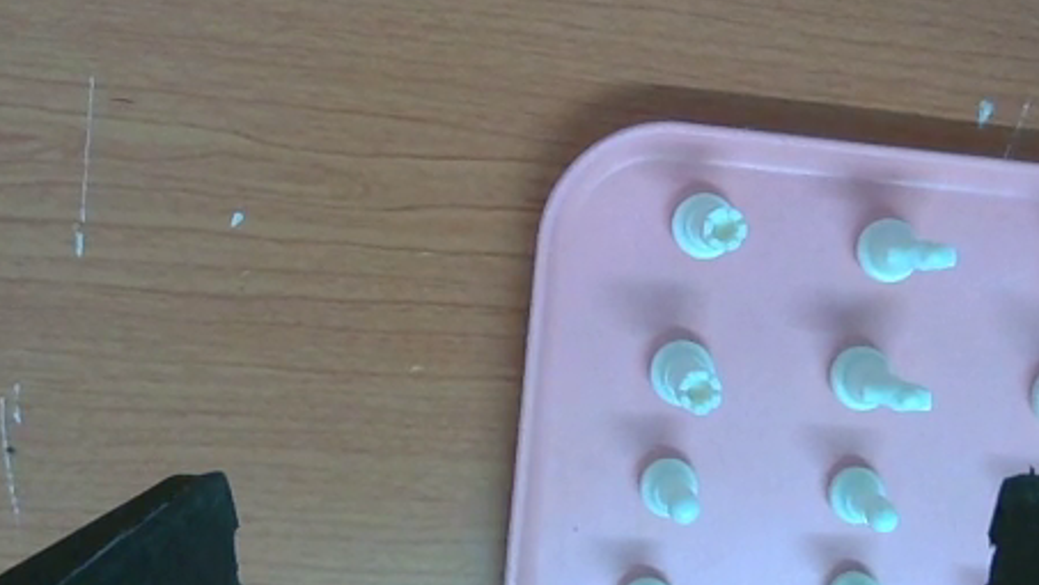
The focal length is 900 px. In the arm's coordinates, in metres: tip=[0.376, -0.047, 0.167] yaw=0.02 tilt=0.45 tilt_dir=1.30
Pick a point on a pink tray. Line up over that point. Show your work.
Pink tray: pixel (971, 329)
Spot straight below the gripper: (541, 338)
Gap right in the picture ≈ 0.125 m
Gap up in the picture ≈ -0.002 m
Picture right, in the arm's axes = (cos(yaw), sin(yaw)) = (cos(0.02), sin(0.02)) = (1.000, 0.020)
Picture up, in the arm's axes = (-sin(yaw), cos(yaw)) = (-0.020, 1.000)
Move = gap right × picture right + gap up × picture up = 0.125 × (1.000, 0.020) + (-0.002) × (-0.020, 1.000) = (0.125, 0.001) m
Target = tip + move = (0.376, -0.047) + (0.125, 0.001) = (0.501, -0.046) m
Length of the move = √(0.125² + 0.001²) = 0.125 m
Already lined up (within 0.02 m)? 0.125 ≥ 0.02, so no
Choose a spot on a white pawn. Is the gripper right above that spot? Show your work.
White pawn: pixel (888, 248)
Spot straight below the gripper: (541, 338)
Gap right in the picture ≈ 0.096 m
Gap up in the picture ≈ 0.022 m
Picture right, in the arm's axes = (cos(yaw), sin(yaw)) = (cos(0.02), sin(0.02)) = (1.000, 0.020)
Picture up, in the arm's axes = (-sin(yaw), cos(yaw)) = (-0.020, 1.000)
Move = gap right × picture right + gap up × picture up = 0.096 × (1.000, 0.020) + 0.022 × (-0.020, 1.000) = (0.096, 0.024) m
Target = tip + move = (0.376, -0.047) + (0.096, 0.024) = (0.472, -0.023) m
Length of the move = √(0.096² + 0.024²) = 0.099 m
Lined up (within 0.02 m)? 0.099 ≥ 0.02, so no
